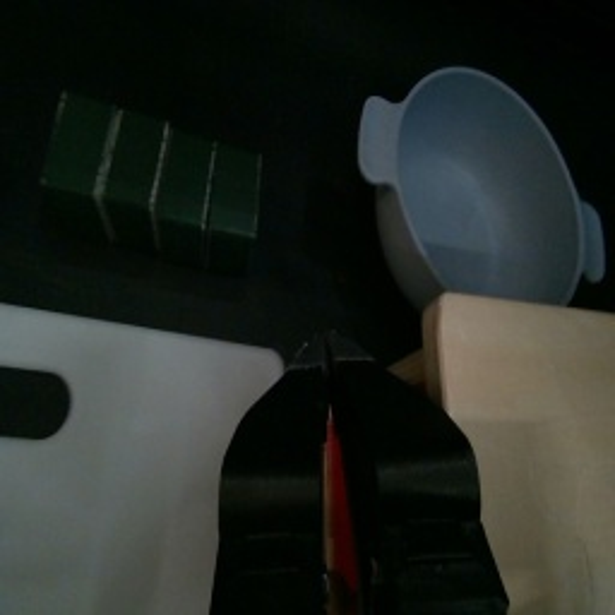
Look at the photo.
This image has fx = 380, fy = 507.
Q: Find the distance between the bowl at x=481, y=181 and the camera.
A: Its depth is about 271 millimetres.
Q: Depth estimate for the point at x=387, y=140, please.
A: Maybe 202 millimetres.
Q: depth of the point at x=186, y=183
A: It's roughly 184 millimetres from the lens.
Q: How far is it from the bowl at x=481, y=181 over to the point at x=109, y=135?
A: My estimate is 240 millimetres.
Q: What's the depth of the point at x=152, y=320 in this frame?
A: Roughly 200 millimetres.
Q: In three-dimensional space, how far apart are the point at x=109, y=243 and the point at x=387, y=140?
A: It's about 155 millimetres.
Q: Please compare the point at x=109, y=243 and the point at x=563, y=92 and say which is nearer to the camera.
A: The point at x=109, y=243 is the nearer one.
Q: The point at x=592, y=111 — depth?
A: It's roughly 386 millimetres from the lens.
